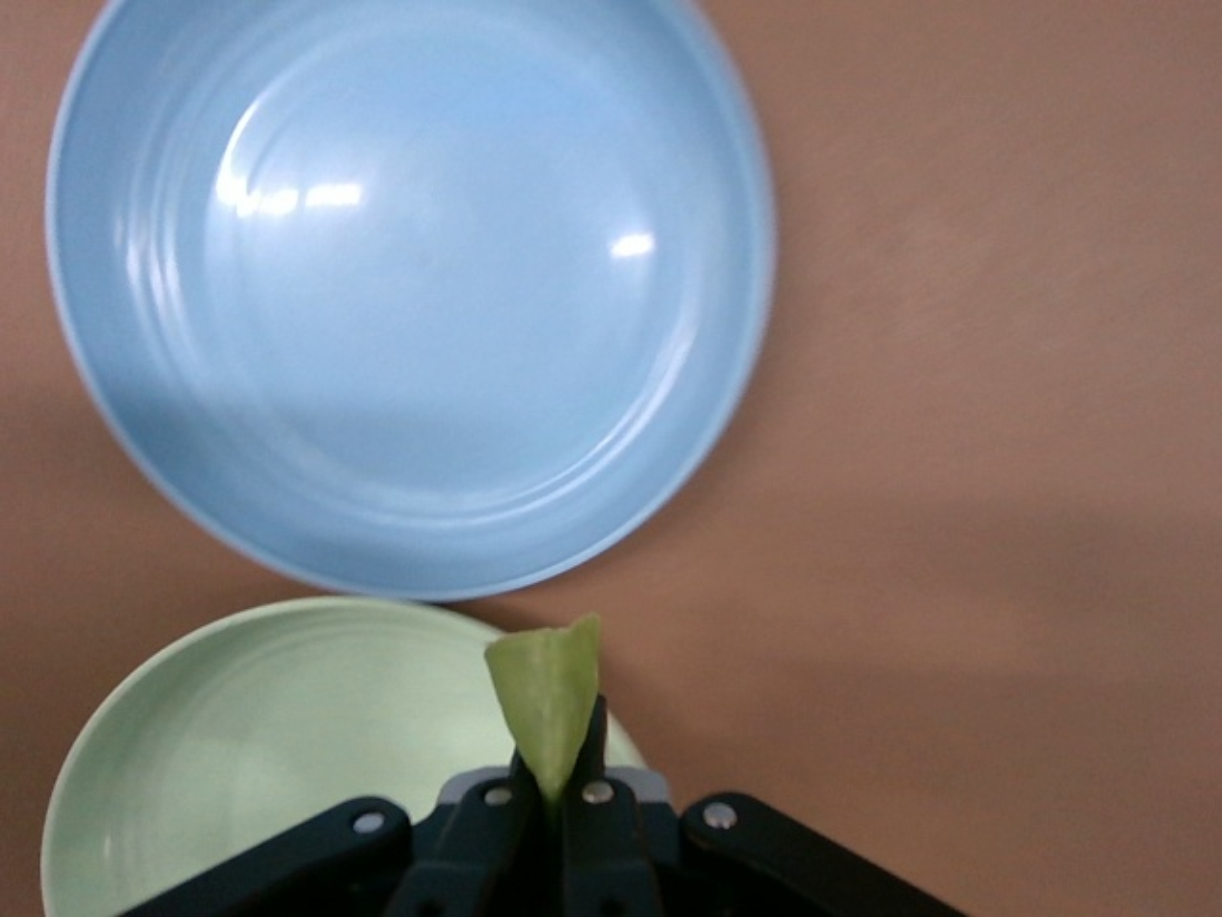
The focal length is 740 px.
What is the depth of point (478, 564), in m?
0.220
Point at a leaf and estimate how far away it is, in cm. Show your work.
Position in the image: (545, 669)
Edges: (539, 629), (573, 766)
Size in the image = √((573 − 539)² + (766 − 629)²) = 141 px
Physical size ≈ 2.4 cm
Distance from the camera = focal length × physical size ÷ size in the image = 740 × 2.4 ÷ 141 = 12.6 cm
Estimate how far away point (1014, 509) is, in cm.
24.4
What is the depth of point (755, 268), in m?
0.205
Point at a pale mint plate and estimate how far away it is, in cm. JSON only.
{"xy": [294, 707], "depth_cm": 23.6}
